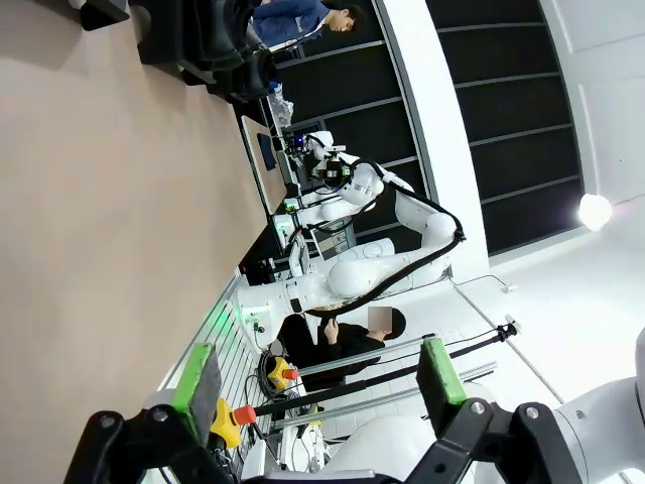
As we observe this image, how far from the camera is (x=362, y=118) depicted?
475.9 centimetres

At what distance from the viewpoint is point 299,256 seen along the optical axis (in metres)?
2.594

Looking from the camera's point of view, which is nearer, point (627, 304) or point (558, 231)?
point (627, 304)

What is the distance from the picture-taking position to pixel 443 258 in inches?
42.60

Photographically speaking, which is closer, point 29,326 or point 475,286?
point 29,326

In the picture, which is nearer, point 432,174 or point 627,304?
point 627,304

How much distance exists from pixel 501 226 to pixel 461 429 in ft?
17.275

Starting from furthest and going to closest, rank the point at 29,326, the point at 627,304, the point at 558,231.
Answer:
the point at 558,231, the point at 627,304, the point at 29,326

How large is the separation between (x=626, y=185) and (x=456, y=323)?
9.661ft

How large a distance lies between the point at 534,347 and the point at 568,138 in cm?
323.6

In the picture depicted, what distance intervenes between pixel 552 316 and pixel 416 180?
2589 mm

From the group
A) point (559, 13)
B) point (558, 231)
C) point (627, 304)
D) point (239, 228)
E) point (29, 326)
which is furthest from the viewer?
point (558, 231)

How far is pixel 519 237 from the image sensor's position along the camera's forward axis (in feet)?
15.548

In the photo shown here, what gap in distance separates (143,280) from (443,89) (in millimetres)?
4805

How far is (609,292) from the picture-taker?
3.125 m

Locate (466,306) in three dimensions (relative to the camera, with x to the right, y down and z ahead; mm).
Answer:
(1757, 711, 4186)

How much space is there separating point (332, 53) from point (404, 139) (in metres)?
1.555

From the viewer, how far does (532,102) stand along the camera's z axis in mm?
4205

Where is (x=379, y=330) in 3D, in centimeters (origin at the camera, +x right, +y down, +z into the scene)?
(42.9, 61.6, 265.9)

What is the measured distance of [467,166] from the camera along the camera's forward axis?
4527 millimetres

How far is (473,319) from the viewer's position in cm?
385.1

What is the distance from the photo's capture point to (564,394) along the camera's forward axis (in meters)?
2.315

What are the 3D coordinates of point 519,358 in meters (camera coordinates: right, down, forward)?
(1.841, 1.032, 2.959)
